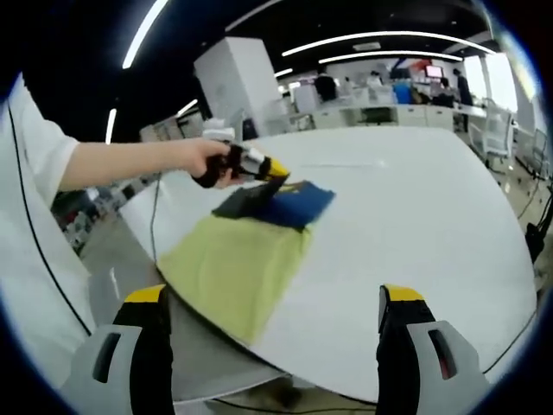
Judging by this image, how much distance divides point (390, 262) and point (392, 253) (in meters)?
0.019

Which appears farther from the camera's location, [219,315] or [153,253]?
[153,253]

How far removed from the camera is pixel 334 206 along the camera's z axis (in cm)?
41.1

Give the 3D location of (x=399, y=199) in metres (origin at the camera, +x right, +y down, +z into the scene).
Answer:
(0.289, -0.020, 0.350)

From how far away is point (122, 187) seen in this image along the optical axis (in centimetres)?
441.9

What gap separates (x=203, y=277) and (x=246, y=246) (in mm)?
115

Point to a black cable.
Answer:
[153, 223]

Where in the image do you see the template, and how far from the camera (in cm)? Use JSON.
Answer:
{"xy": [233, 263], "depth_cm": 35.5}

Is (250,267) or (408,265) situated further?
(250,267)

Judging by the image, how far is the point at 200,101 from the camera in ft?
10.370

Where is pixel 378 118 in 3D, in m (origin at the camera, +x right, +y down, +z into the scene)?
(1.864, -1.577, 2.580)

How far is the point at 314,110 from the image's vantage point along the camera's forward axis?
2.309 metres

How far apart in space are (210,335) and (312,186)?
0.442m

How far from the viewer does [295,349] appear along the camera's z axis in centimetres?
18.3

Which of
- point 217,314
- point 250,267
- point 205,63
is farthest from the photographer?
point 205,63

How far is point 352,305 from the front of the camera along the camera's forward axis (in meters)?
0.211

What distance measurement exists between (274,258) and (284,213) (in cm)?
13.3

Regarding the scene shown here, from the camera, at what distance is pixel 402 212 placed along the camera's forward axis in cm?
31.5

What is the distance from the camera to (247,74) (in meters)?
2.526
